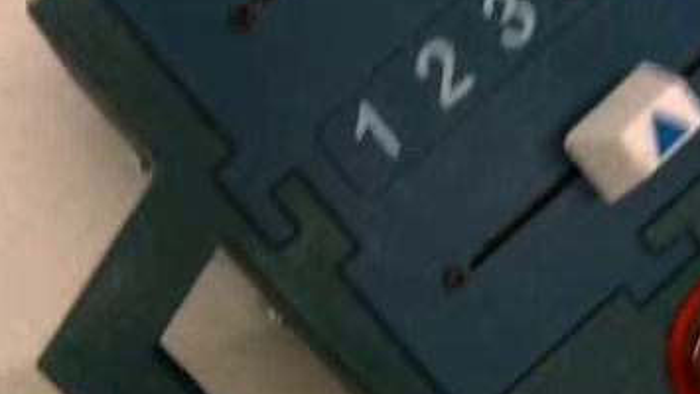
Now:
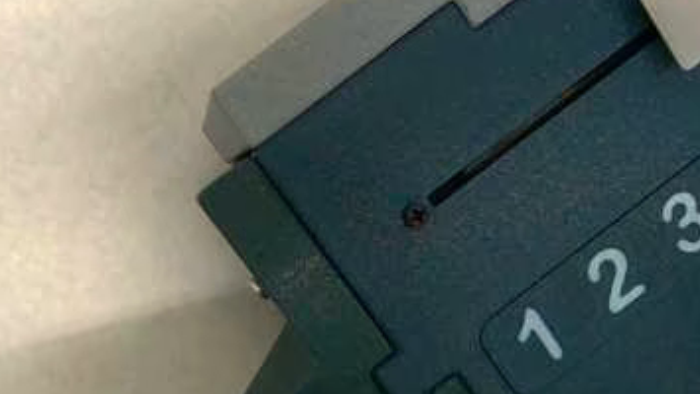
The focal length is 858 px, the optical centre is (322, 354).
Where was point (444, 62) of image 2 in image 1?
out of view
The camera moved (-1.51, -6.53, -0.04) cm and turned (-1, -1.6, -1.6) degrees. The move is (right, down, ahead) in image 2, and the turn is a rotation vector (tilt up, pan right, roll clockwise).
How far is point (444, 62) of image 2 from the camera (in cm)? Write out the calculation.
Match in image 1: out of view, so can't triangulate
Estimated depth ≈ 12.7 cm
